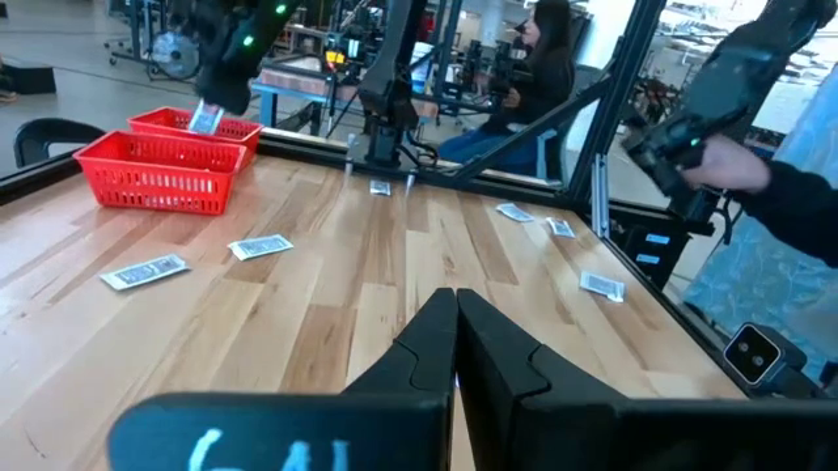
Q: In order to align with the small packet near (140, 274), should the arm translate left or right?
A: left
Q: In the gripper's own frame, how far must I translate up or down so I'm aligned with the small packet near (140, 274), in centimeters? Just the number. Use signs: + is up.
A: -10.0
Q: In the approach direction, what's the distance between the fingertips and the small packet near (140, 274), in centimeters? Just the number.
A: 24.1
